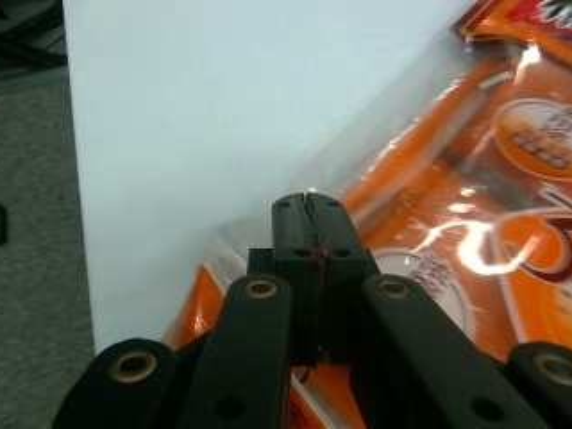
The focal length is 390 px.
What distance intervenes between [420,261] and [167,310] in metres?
0.077

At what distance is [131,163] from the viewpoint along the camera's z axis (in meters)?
0.145

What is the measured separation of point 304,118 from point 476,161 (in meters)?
0.065

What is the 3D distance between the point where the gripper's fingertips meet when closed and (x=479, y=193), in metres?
0.054

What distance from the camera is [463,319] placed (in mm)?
98

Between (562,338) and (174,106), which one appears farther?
(174,106)

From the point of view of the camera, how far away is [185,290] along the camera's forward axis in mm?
124

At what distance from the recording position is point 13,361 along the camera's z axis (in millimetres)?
711

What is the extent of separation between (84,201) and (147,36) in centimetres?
8.7

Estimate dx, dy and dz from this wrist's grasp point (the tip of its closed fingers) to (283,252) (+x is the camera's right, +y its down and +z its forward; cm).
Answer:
(-0.5, 0.0, -3.3)

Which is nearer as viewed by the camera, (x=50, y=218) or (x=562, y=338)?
(x=562, y=338)

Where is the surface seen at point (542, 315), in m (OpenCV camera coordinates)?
(0.065, 0.026, 0.100)

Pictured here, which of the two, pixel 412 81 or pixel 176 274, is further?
pixel 412 81

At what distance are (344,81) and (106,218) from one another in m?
0.110

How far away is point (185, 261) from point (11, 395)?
0.798 metres

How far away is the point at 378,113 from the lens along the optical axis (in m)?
0.158

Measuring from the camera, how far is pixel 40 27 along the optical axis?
1026 millimetres

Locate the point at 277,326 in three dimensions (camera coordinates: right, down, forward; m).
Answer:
(-0.001, 0.018, 0.061)

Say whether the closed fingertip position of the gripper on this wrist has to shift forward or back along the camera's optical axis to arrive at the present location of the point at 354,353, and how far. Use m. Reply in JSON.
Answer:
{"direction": "back", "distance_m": 0.037}

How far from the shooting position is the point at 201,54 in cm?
17.2

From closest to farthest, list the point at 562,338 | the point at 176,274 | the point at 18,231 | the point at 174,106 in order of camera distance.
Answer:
the point at 562,338
the point at 176,274
the point at 174,106
the point at 18,231

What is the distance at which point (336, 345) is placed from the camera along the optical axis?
0.261 feet

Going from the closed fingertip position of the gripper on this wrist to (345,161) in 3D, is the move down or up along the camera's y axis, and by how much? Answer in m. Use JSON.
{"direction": "up", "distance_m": 0.027}

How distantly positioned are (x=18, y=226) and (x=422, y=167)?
951mm

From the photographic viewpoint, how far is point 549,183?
119 millimetres

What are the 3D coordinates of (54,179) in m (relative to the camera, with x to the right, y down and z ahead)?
(-0.545, -0.082, 0.886)

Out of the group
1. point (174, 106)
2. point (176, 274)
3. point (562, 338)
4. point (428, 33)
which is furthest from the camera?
point (428, 33)
